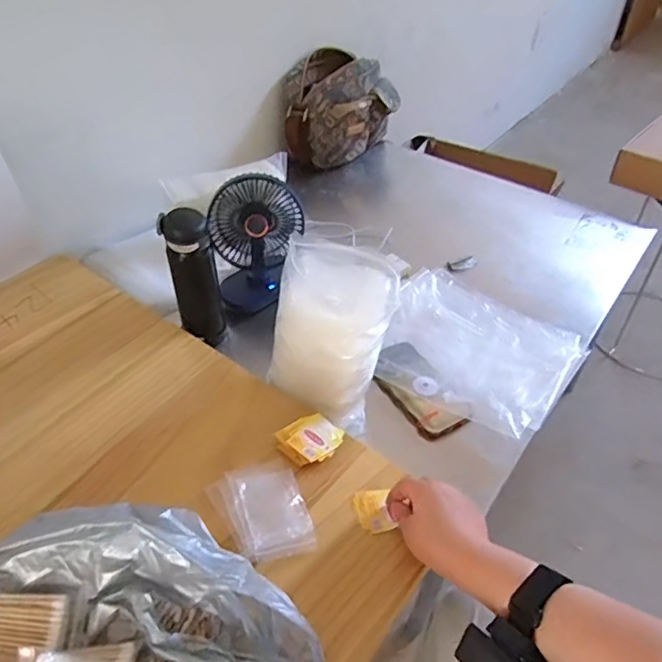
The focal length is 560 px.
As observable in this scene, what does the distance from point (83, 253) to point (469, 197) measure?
0.861 metres

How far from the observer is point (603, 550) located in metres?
1.160

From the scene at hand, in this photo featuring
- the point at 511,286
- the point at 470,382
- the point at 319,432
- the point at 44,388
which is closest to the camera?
the point at 319,432

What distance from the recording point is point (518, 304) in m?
1.350

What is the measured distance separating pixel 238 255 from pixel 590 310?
31.30 inches

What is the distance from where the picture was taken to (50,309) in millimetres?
858

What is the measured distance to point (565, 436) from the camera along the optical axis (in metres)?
1.297

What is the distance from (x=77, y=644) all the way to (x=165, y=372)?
1.216 ft

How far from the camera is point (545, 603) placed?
17.24 inches

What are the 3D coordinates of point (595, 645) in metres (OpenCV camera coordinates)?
(0.186, 0.222, 0.396)

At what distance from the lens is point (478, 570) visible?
19.05 inches

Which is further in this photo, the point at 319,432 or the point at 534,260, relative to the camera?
the point at 534,260

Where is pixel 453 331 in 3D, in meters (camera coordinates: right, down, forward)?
(0.194, 0.001, 0.894)

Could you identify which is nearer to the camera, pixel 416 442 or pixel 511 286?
pixel 416 442

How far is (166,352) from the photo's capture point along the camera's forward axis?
808 millimetres

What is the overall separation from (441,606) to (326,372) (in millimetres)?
281

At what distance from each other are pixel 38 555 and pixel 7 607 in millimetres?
47

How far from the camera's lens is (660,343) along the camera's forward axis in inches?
67.11

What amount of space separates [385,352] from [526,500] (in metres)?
0.600

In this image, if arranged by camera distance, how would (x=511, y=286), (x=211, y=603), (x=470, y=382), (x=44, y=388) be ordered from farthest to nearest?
(x=511, y=286), (x=470, y=382), (x=44, y=388), (x=211, y=603)

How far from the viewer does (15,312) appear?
84.9 centimetres

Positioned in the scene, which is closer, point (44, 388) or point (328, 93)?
point (44, 388)

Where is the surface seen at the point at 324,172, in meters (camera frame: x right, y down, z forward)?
(-0.014, -0.364, 1.293)
